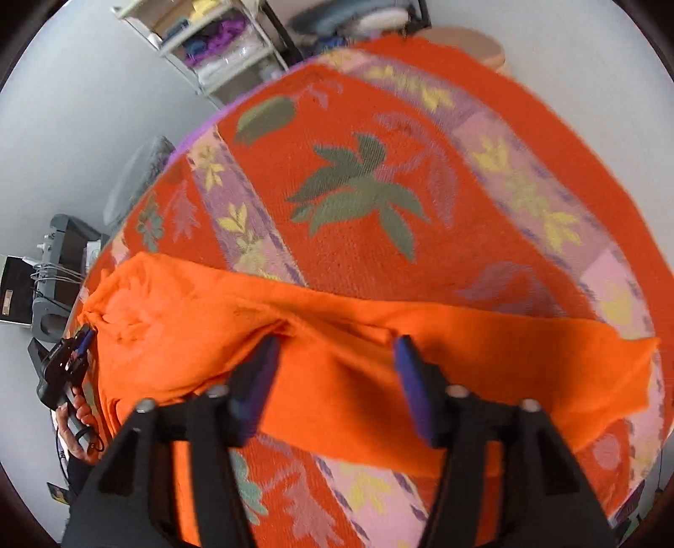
Prompt: For my depth test, please say which of the point at (x=215, y=187) and the point at (x=440, y=289) is the farther object. Reply in plain English.
Response: It's the point at (x=215, y=187).

Prompt: Find the depth of the orange garment at (x=379, y=350). In centimeters, please. Reply in plain English.
Response: I'd say 13.3 centimetres.

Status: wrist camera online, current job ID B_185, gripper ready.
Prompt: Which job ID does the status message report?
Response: B_185

Prompt: From the camera, how far is the patterned blanket at (x=358, y=190)? In centimeters, please. Reply in plain English.
Response: I'd say 14.3 centimetres.

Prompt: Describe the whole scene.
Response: A plain bright orange cloth lies rumpled across a red-orange cover with leaf designs and pale purple bands. Two dark gripper fingers reach in from the bottom, and a hand holds a dark device at the left. A white shelf with folded fabrics stands near the top, against pale surroundings.

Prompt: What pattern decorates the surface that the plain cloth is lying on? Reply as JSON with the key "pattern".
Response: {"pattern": "leaves"}

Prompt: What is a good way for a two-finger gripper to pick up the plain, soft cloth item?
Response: Pinch a raised fold, then lift gently

